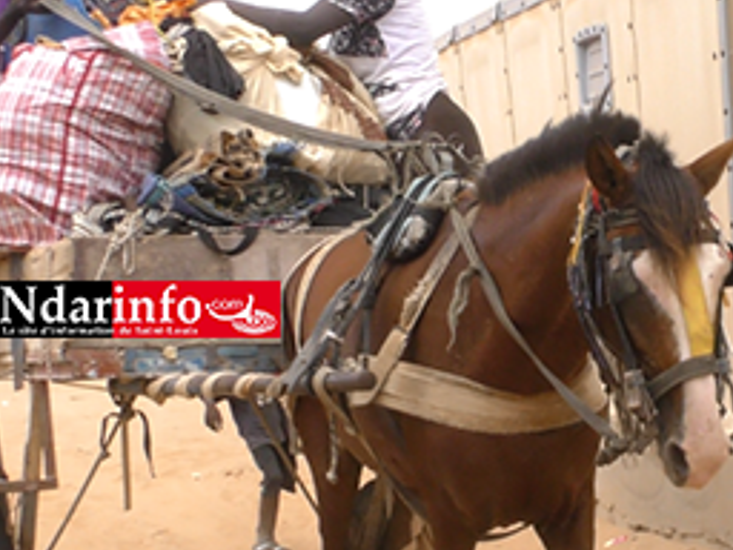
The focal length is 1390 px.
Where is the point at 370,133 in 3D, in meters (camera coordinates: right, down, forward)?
(0.03, -0.51, 5.11)

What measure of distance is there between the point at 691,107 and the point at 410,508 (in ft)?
11.6

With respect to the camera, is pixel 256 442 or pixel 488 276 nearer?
pixel 488 276

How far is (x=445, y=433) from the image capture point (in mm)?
3347

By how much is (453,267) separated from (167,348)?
144cm

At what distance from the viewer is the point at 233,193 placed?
4.94m

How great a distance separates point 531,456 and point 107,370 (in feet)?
5.95

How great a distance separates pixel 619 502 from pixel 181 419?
6.71m

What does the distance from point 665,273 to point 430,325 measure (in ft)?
2.84

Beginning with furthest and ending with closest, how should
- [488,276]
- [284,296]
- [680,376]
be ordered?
[284,296] → [488,276] → [680,376]

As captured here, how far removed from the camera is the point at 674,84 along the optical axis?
276 inches

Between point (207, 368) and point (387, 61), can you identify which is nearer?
point (207, 368)

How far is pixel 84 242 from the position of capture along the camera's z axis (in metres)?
4.60

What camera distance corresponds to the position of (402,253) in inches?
145

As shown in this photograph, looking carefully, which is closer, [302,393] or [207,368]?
[302,393]

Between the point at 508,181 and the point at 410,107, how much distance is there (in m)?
2.03

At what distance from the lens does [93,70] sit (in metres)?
4.78

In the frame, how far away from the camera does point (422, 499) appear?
356cm

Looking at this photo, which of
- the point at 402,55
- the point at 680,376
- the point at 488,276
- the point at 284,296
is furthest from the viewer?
the point at 402,55

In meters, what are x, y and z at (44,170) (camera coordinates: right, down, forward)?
(-1.03, -0.33, 4.76)

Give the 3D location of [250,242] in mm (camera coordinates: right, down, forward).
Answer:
(-369, -103, 4669)

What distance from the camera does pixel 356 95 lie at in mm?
5220

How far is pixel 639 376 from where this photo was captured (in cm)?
276
